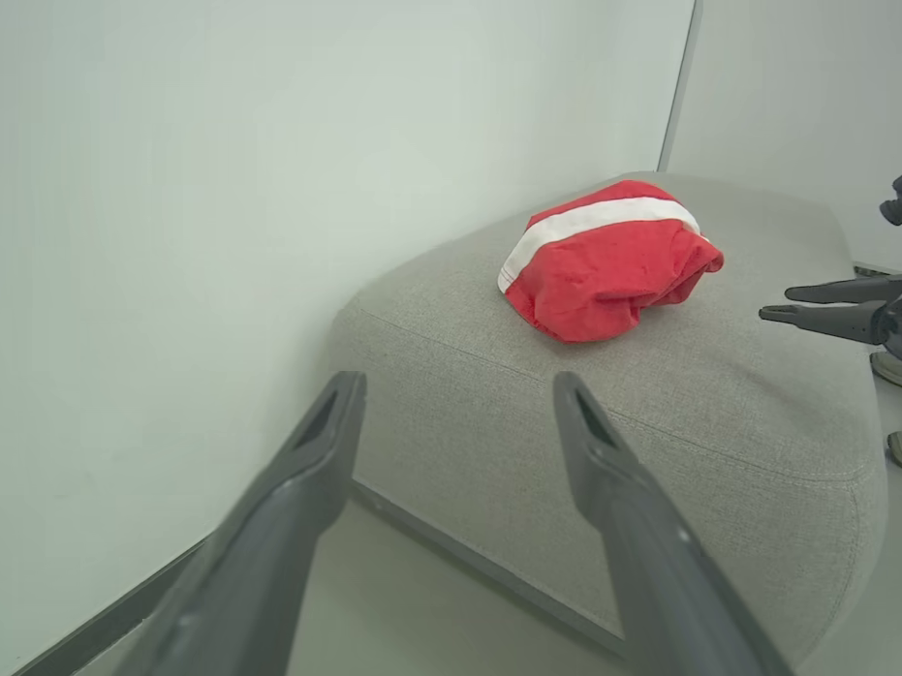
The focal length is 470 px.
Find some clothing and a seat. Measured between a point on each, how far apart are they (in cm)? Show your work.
Clothing: pixel (607, 260), depth ≈ 39.7 cm
Seat: pixel (704, 407), depth ≈ 36.9 cm
Difference in the image plane ≈ 13.8 cm
Depth difference = 39.7 − 36.9 = 2.8 cm
Straight-line distance = √(difference in the image plane² + depth difference²) = √(13.8² + 2.8²) = 14.1 cm
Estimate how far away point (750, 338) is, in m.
0.437
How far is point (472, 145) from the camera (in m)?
0.723
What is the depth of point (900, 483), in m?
0.746
